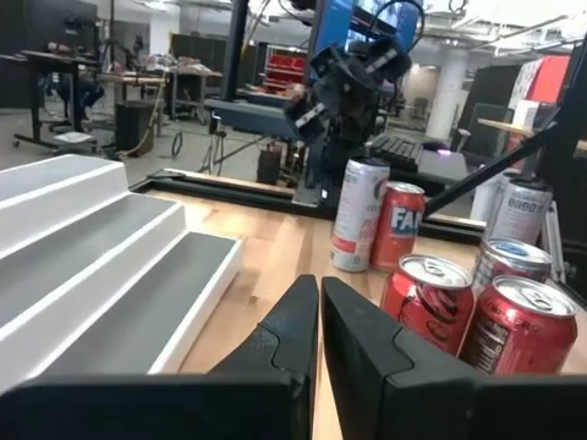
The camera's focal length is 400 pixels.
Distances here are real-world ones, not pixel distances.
[request] How much distance lies between point (499, 293) and point (471, 295), point to point? Roughly is fine.
[reply] I'd say 20 millimeters.
[request] Roughly how far is point (212, 22) from point (54, 83) in the actual scene? Roughly is fine.
[reply] About 1954 millimeters.
[request] From the camera, how far is point (322, 44)? Roughly is fine.
[reply] Roughly 996 millimeters.
[request] How big is the depth gap between point (212, 22) and point (537, 31)? Roughly is fine.
[reply] Close to 631 millimeters.
